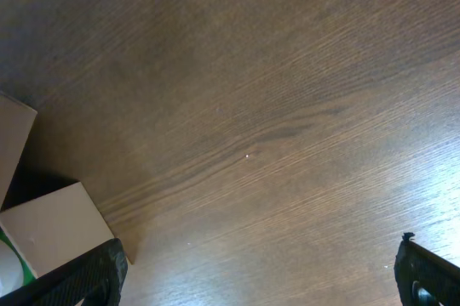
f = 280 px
In the photo, the white tape roll is found to the left of the gripper.
The white tape roll has a depth from the camera of 13 inches.
